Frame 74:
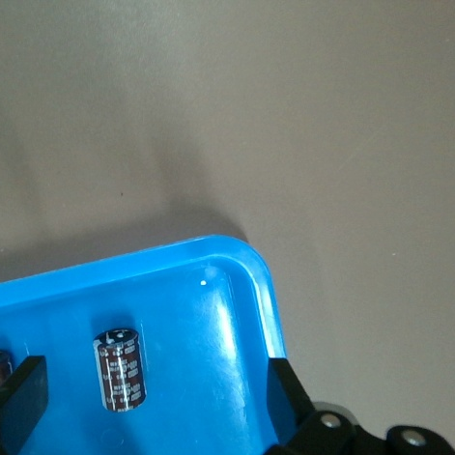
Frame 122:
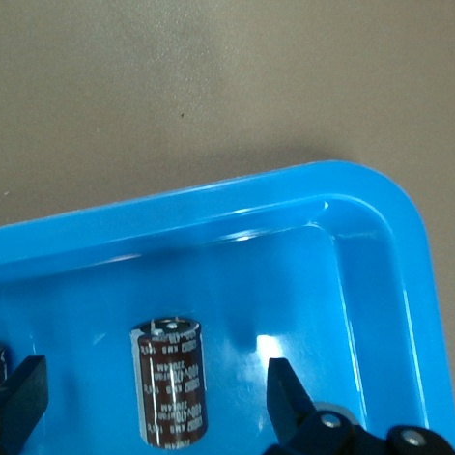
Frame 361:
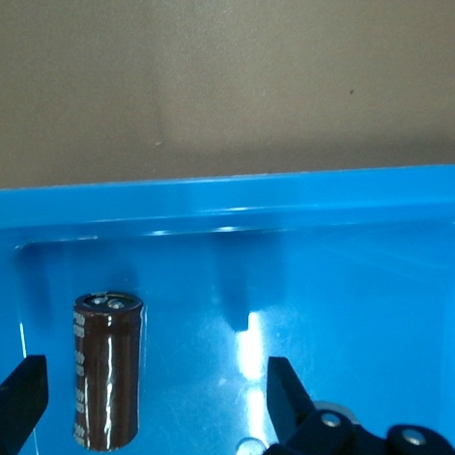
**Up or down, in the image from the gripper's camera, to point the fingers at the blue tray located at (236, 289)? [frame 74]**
up

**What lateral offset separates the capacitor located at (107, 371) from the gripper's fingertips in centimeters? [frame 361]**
1.9 to the left

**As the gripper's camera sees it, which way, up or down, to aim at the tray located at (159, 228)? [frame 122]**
up

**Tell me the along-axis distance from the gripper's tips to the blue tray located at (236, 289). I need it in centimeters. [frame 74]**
9.1

